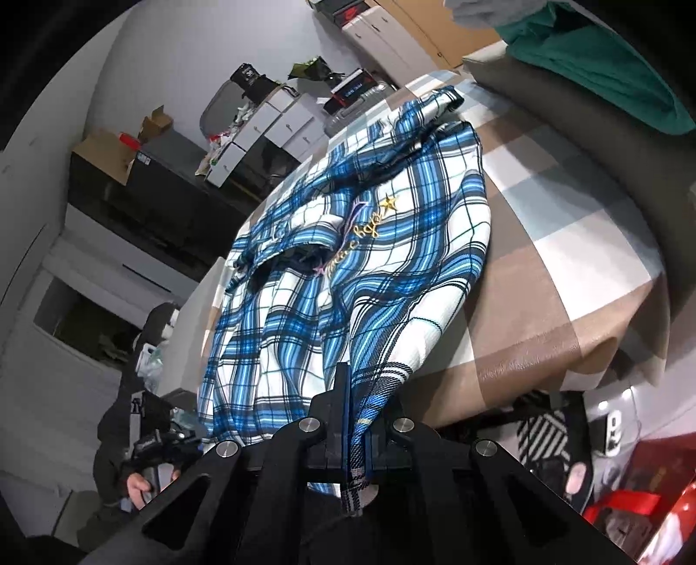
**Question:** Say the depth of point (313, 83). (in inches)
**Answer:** 51.0 inches.

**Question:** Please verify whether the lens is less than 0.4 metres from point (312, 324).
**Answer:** Yes.

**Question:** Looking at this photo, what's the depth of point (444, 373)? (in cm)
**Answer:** 13.7 centimetres.

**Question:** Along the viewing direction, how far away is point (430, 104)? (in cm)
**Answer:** 19.2 centimetres.

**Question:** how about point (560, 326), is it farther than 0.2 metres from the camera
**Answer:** No.

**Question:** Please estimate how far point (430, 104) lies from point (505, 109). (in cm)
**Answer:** 8.9 centimetres.

